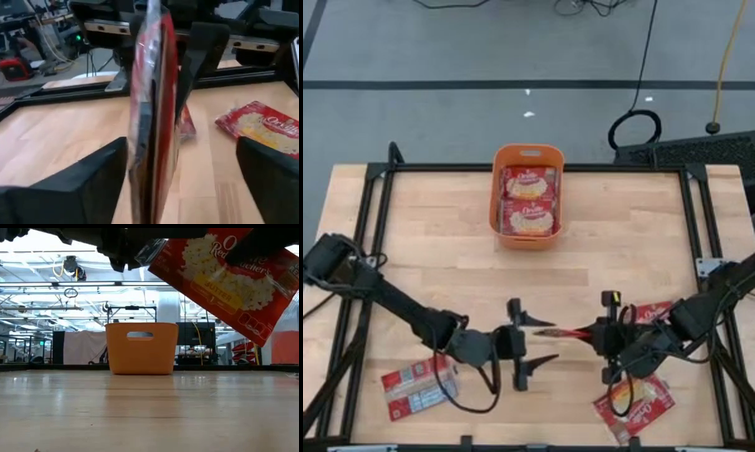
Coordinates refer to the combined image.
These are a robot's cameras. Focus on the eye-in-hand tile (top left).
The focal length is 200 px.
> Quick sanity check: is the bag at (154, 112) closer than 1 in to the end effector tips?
no
